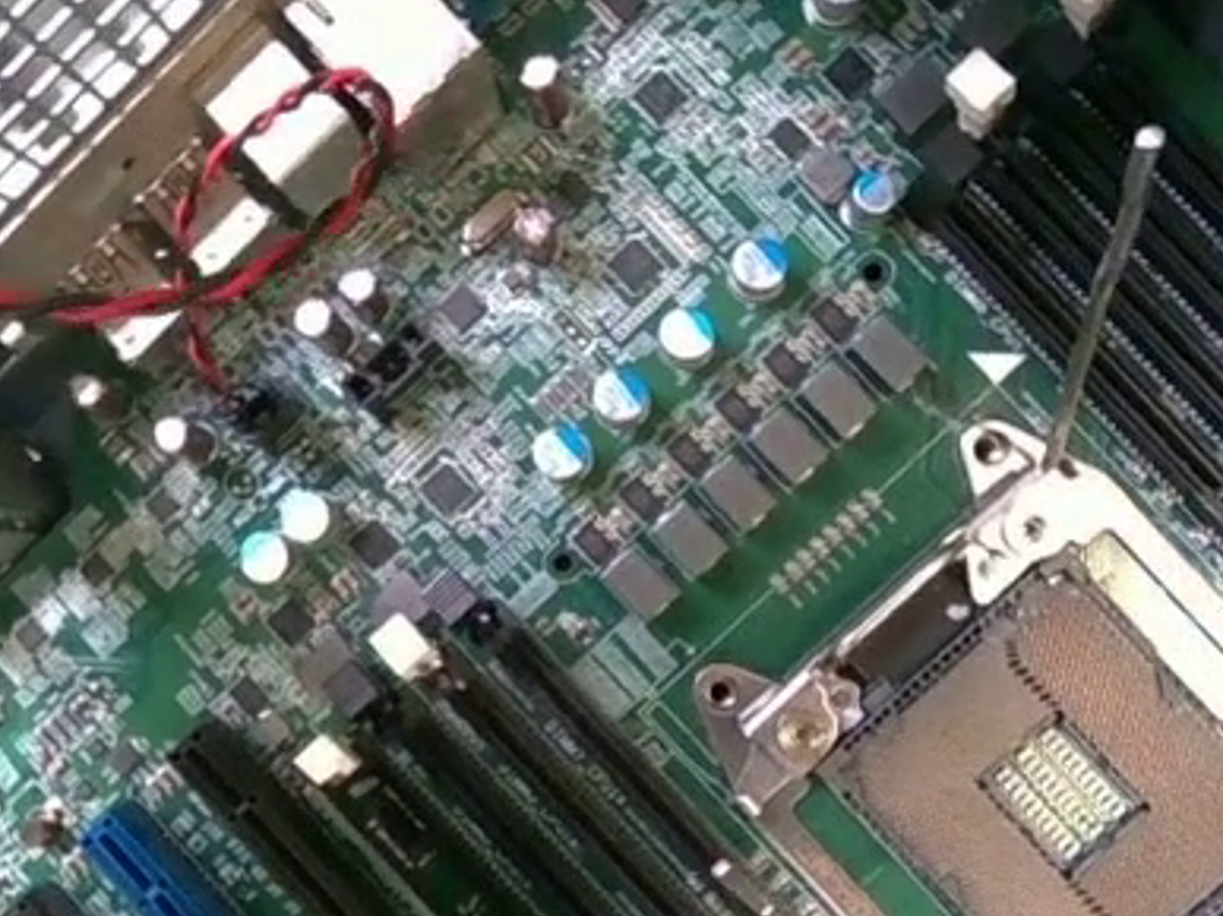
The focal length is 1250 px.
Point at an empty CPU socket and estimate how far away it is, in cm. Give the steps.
Location: (1076, 807)
Edge pixels: (956, 903), (1183, 692)
Size in the image = sqrt((1183 - 956)**2 + (903 - 692)**2) = 310 px
Real size ~ 4.8 cm
Depth = focal length * real size / size in the image = 1250 * 4.8 / 310 = 19.4 cm
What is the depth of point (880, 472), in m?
0.197
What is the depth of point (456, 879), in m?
0.201
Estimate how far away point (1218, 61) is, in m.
0.187
